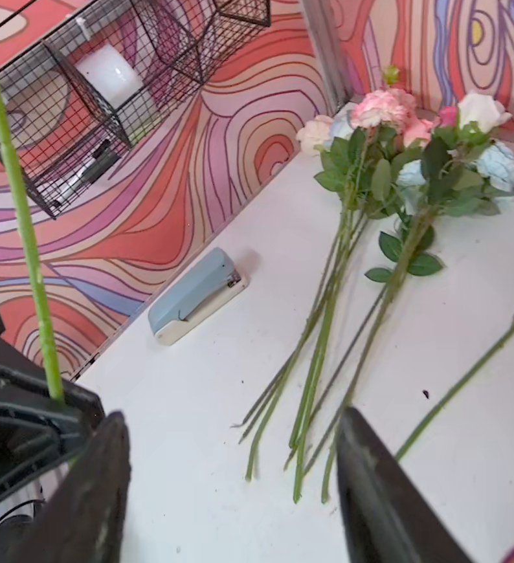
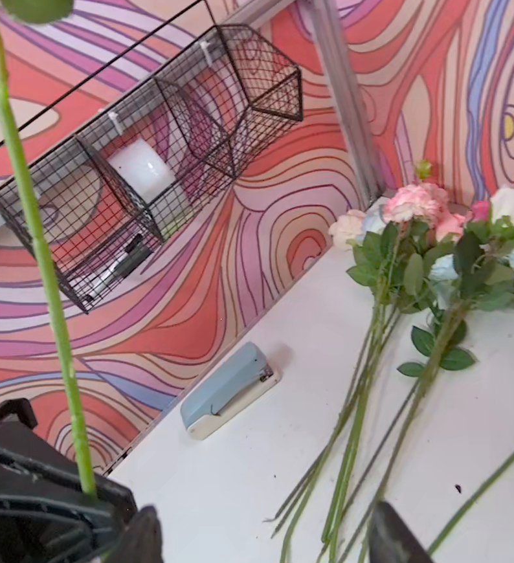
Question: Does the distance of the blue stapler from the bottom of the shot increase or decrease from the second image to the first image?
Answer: Increase.

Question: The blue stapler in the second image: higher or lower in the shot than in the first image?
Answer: Lower.

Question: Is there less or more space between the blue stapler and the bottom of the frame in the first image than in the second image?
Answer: More.

